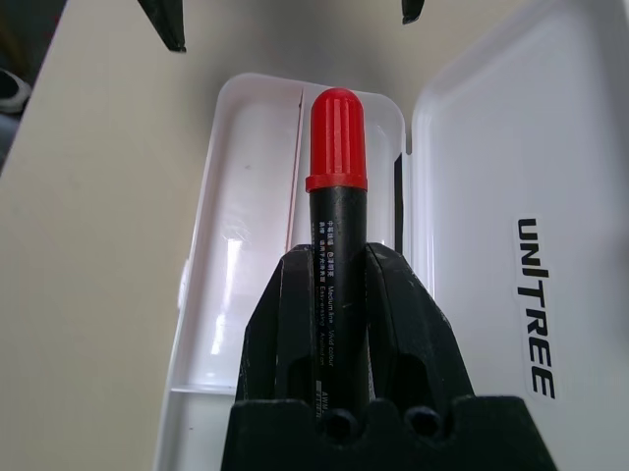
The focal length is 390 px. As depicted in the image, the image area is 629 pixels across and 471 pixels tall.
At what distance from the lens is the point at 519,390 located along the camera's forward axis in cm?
11.3

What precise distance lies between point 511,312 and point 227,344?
102 millimetres

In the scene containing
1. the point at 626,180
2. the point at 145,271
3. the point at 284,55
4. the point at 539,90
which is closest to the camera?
the point at 626,180

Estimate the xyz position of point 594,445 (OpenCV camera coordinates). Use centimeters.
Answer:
(6.9, 5.1, 9.3)

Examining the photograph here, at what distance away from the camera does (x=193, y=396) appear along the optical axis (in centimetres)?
14.2

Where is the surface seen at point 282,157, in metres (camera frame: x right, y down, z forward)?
(-0.012, -0.036, 0.180)

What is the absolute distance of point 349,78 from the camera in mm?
201

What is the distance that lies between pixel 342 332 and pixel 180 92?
0.146 meters

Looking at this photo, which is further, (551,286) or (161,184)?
(161,184)

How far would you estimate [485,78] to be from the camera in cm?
15.1

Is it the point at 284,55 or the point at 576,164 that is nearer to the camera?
the point at 576,164

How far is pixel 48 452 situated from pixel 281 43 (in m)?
0.206

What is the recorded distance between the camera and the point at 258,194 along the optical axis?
6.84 inches

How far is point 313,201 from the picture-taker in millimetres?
114

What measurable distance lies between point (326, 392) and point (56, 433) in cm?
10.5

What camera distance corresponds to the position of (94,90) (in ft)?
0.596

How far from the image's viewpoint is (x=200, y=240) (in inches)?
6.32

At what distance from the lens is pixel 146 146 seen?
6.94 inches

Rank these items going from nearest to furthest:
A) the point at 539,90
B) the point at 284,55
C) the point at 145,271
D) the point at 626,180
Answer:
1. the point at 626,180
2. the point at 539,90
3. the point at 145,271
4. the point at 284,55

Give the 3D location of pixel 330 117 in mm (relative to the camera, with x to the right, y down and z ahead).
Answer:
(7, -35, 114)

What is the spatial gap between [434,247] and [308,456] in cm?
11.8

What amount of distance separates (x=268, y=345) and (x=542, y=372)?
0.080 metres

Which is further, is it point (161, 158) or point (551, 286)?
point (161, 158)
